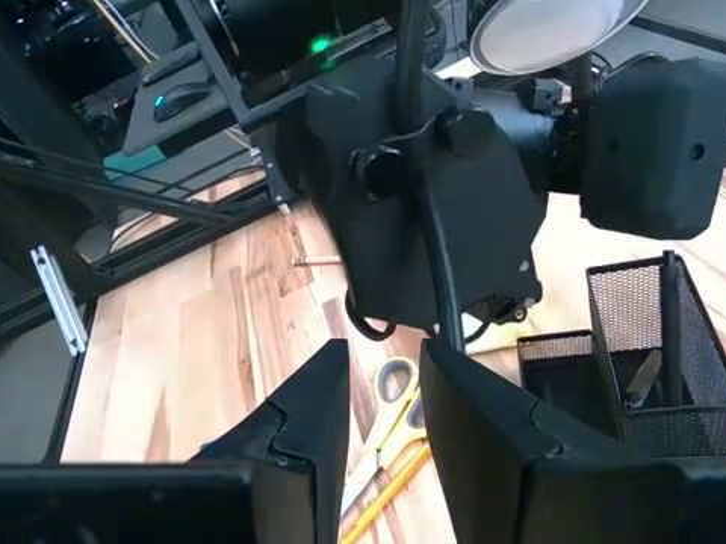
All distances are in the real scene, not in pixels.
(1) What is the direct line distance between the point at 711,242 and the point at 82,179?
Solution: Straight line: 0.674 m.
(2) How far away from the viewer does the point at 518,328 sit?
Solution: I'd estimate 0.412 m.
(3) Along the viewing direction, how far away is the point at 82,179?
Solution: Estimated at 0.601 m.
(4) Say how far the point at 106,275 is from the point at 685,393.
Solution: That's roughly 0.690 m.
(5) camera to the point at 685,393 longer than camera to the point at 106,275? (yes/no)
Solution: No.
